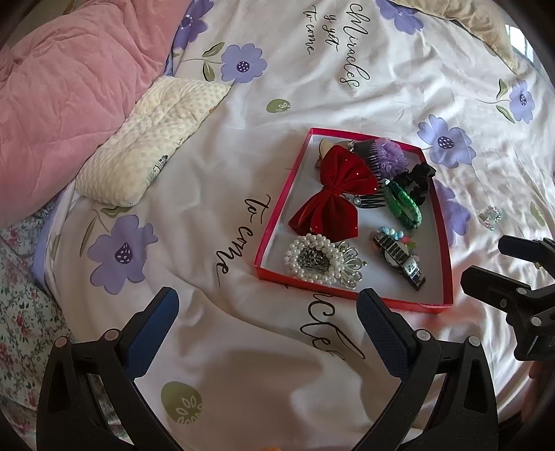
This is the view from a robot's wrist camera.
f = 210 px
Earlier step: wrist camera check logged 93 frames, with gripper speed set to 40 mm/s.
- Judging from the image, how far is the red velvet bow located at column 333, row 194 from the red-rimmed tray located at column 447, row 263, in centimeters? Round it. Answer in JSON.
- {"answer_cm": 16}
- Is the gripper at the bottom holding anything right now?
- No, its two black fingers are open and empty.
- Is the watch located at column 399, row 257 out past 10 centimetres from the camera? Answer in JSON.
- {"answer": true}
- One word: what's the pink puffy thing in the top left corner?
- Pillow
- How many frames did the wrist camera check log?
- It logged 93 frames.
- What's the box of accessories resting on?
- It's on a white bedsheet with purple flowers and black script.
